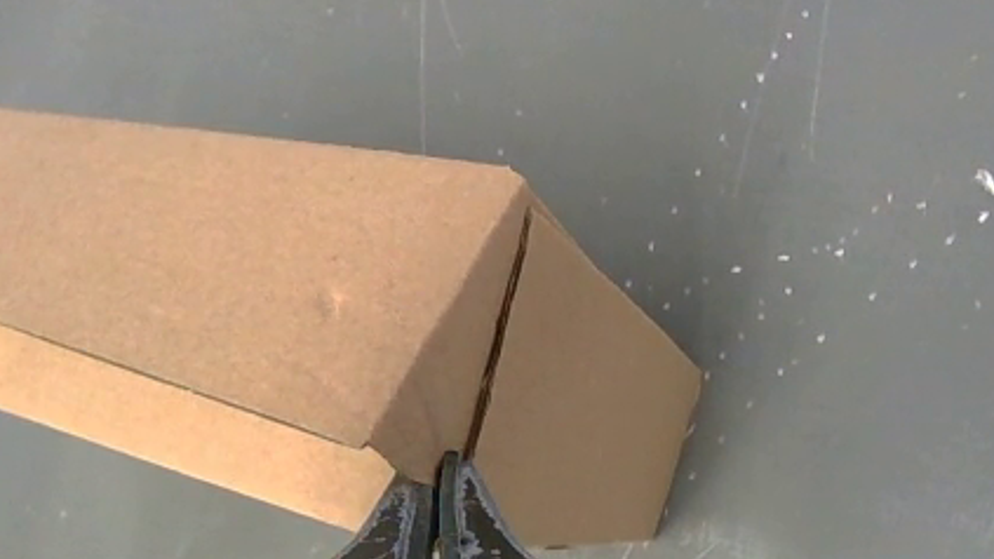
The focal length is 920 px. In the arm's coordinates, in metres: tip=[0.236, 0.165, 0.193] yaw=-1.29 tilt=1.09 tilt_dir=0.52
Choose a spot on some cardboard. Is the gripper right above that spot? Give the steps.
Cardboard: pixel (283, 322)
Spot straight below the gripper: (546, 488)
Offset right in the image: about -0.015 m
Offset up in the image: about 0.022 m
Image right, in the arm's axes = (cos(yaw), sin(yaw)) = (cos(-1.29), sin(-1.29)) = (0.277, -0.961)
Image up, in the arm's axes = (-sin(yaw), cos(yaw)) = (0.961, 0.277)
Move = offset right * image right + offset up * image up = -0.015 * (0.277, -0.961) + 0.022 * (0.961, 0.277) = (0.017, 0.021) m
Goal = tip + move = (0.236, 0.165) + (0.017, 0.021) = (0.253, 0.186) m
Distance to move = sqrt(0.017^2 + 0.021^2) = 0.027 m
Lined up (within 0.02 m)? 0.027 >= 0.02, so no
